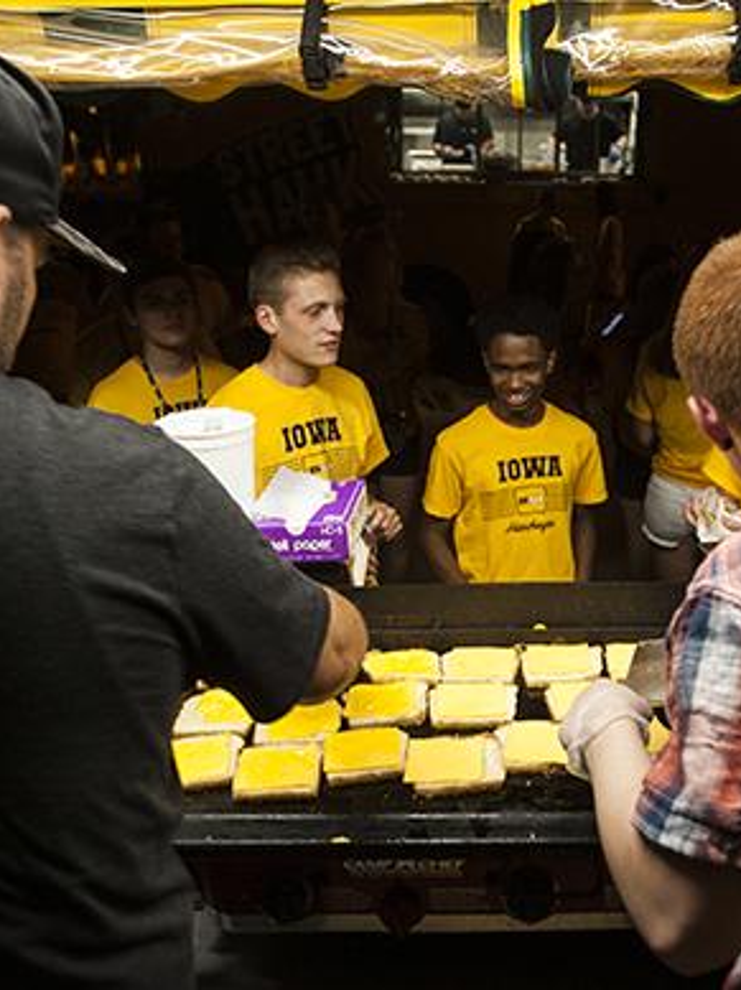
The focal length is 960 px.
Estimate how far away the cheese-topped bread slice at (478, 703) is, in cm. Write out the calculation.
Edge pixels: (429, 705), (516, 705)
Real span ≈ 22.8 cm
Apparent span = 516 − 429 = 87 px
Depth = focal length × real span ÷ apparent span = 960 × 22.8 ÷ 87 = 251.6 cm
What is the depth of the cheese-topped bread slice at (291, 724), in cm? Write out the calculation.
Edge pixels: (252, 734), (342, 718)
Real span ≈ 23.4 cm
Apparent span = √((342 − 252)² + (734 − 718)²) = 91 px
Depth = focal length × real span ÷ apparent span = 960 × 23.4 ÷ 91 = 246.9 cm
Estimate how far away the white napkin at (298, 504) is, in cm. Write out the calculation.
Edge pixels: (264, 487), (331, 501)
Real span ≈ 19.7 cm
Apparent span = √((331 − 264)² + (501 − 487)²) = 68 px
Depth = focal length × real span ÷ apparent span = 960 × 19.7 ÷ 68 = 278.1 cm
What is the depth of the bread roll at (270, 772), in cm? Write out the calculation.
Edge pixels: (233, 775), (321, 771)
Real span ≈ 20.7 cm
Apparent span = √((321 − 233)² + (775 − 771)²) = 88 px
Depth = focal length × real span ÷ apparent span = 960 × 20.7 ÷ 88 = 225.8 cm
